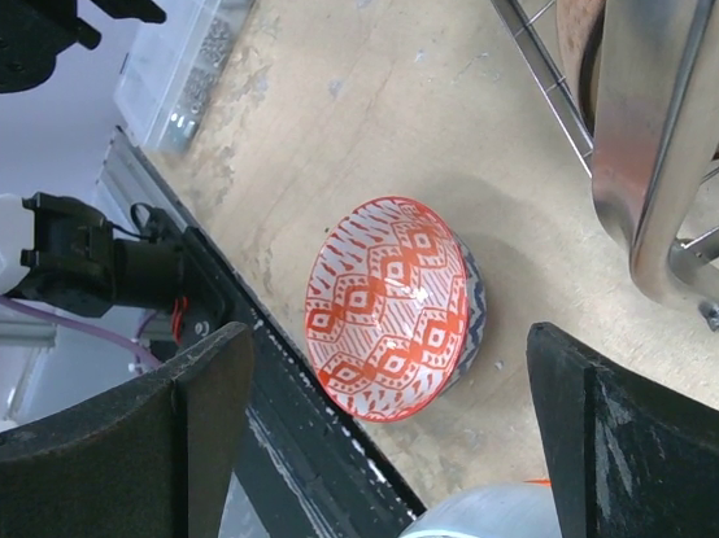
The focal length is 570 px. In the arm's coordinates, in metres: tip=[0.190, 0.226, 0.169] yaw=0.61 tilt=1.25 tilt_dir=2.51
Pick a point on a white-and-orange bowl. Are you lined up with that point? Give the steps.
White-and-orange bowl: pixel (395, 291)
Where the gripper would land, going straight down: (630, 360)
Offset right in the picture ≈ -0.133 m
Offset up in the picture ≈ 0.048 m
Picture right, in the arm's axes = (cos(yaw), sin(yaw)) = (cos(0.61), sin(0.61)) = (0.820, 0.573)
Picture up, in the arm's axes = (-sin(yaw), cos(yaw)) = (-0.573, 0.820)
Move = offset right × picture right + offset up × picture up = -0.133 × (0.820, 0.573) + 0.048 × (-0.573, 0.820) = (-0.137, -0.037) m
Target = tip + move = (0.190, 0.226) + (-0.137, -0.037) = (0.053, 0.189) m
Length of the move = √((-0.137)² + (-0.037)²) = 0.142 m
Lined up (within 0.02 m)? 0.142 ≥ 0.02, so no
